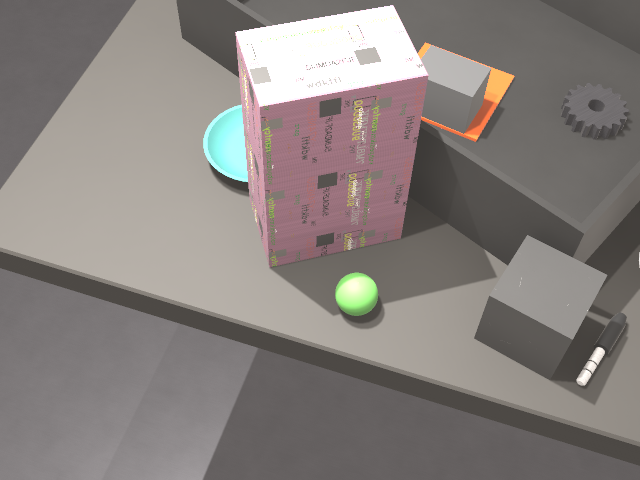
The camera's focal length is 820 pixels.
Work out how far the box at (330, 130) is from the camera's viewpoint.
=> That's 472mm.
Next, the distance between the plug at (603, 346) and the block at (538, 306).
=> Estimated: 69mm.
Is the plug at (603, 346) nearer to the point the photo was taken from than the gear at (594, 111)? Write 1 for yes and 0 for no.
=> 1
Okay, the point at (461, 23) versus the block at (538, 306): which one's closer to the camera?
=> the block at (538, 306)
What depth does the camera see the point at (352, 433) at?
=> 1462mm from the camera.
